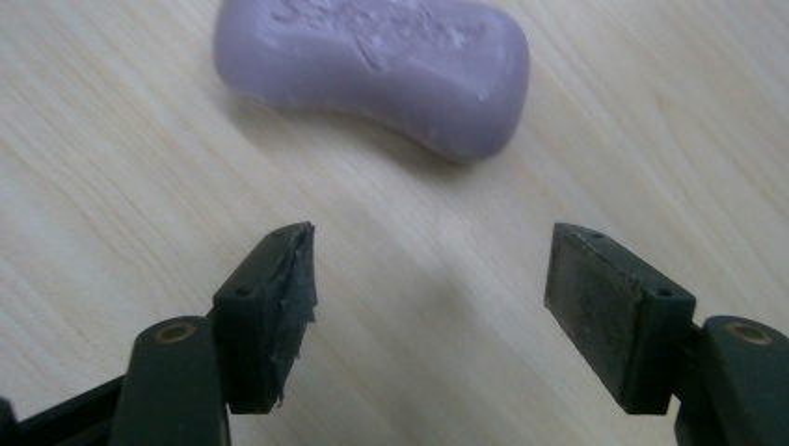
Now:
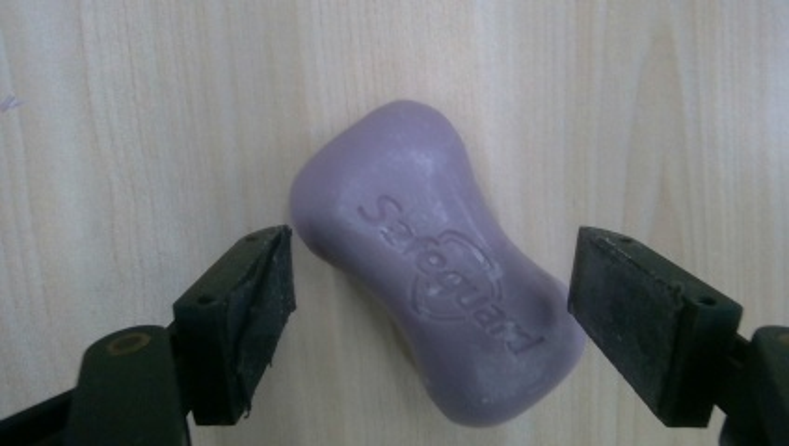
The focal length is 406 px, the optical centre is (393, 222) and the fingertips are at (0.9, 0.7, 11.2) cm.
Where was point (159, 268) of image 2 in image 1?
[177, 254]
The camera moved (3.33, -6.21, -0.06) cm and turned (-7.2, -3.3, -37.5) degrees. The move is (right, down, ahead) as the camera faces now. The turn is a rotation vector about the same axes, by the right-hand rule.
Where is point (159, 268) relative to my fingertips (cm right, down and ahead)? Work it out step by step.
Same point in image 1: (177, 254)
Lens distortion: small
Corrected for the turn = (177, 254) rotated by (7.2, 3.3, 37.5) degrees = (242, 77)
Disparity in y = 77 − 268 = -191 px
Pixels from centre = 77 − 222 = -145 px
Depth = (focal length × move down − pixels from centre × move ahead) / disparity = (406 × (-6.21) − (-145) × (-0.06)) / (-191) = (-2521.26 − 8.7) / (-191) = -2529.96 / (-191) = 13.2 cm
Right of the camera = (x − centre x) × depth / focal length = (159 − 393) × 13.2 / 406 = -7.6 cm
Down from the camera = (y − centre y) × depth / focal length = (268 − 222) × 13.2 / 406 = 1.5 cm
Offset = (right, down, depth) − fingertips = (-7.6, 1.5, 13.2) − (0.9, 0.7, 11.2) = (-8.5, 0.8, 2.0) cm
Is that point where the fingertips would close? no
